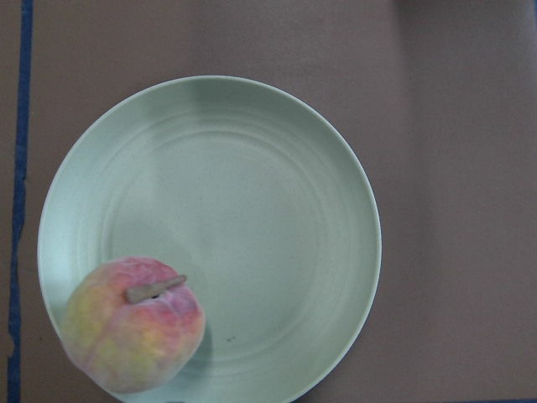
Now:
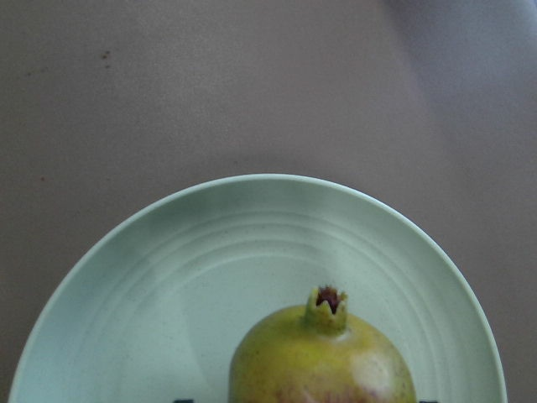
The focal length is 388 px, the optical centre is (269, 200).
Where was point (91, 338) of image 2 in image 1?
[111, 158]
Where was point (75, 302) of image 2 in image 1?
[107, 130]
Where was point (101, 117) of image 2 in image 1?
[160, 28]
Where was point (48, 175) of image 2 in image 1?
[118, 58]
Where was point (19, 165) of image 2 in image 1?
[103, 48]
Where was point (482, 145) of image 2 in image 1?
[439, 107]
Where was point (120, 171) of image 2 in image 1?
[161, 65]
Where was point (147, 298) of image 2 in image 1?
[152, 146]
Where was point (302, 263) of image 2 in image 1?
[262, 154]
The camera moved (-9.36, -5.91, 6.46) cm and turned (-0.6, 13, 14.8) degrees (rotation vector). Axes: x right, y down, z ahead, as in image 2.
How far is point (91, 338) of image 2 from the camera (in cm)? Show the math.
In image 1: (111, 158)
Lens distortion: small
Without the rotation = (111, 158) rotated by (0.6, -13, -14.8) degrees = (-11, 208)
Disparity in y = 208 - 338 = -130 px
Pixels from centre = 208 - 200 = 8 px
Depth = (focal length * move down - pixels from centre * move ahead) / disparity = (388 * (-5.91) - 8 * 6.46) / (-130) = (-2293.08 - 51.68) / (-130) = -2344.76 / (-130) = 18.0 cm
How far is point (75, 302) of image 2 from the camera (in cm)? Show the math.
In image 1: (107, 130)
Lens distortion: small
Without the rotation = (107, 130) rotated by (0.6, -13, -14.8) degrees = (-25, 178)
Disparity in y = 178 - 302 = -124 px
Pixels from centre = 178 - 200 = -22 px
Depth = (focal length * move down - pixels from centre * move ahead) / disparity = (388 * (-5.91) - (-22) * 6.46) / (-124) = (-2293.08 - (-142.12)) / (-124) = -2150.96 / (-124) = 17.3 cm
